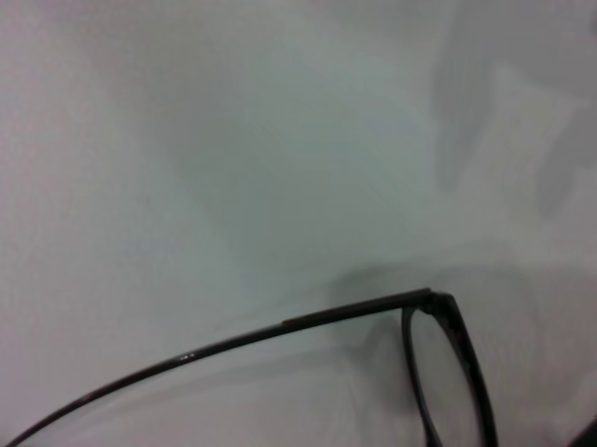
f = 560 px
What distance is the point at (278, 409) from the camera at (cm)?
21.3 centimetres
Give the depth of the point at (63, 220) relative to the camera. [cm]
20.2 centimetres
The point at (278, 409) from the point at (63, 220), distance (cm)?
10.4 centimetres
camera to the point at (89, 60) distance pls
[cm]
20.2 centimetres
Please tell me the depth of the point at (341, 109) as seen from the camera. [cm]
21.6 centimetres
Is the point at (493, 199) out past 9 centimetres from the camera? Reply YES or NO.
YES
